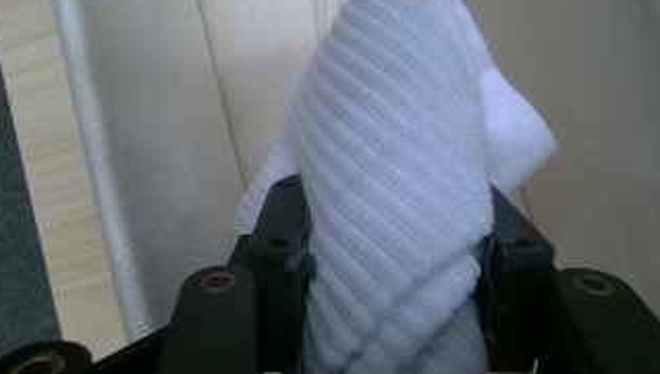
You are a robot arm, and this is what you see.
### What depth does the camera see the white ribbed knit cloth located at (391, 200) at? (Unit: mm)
82 mm

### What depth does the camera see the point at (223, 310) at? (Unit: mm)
66 mm

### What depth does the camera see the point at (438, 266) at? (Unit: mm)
79 mm

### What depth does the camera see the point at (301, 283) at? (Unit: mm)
81 mm

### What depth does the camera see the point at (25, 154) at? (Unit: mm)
186 mm

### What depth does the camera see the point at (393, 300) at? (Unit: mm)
77 mm

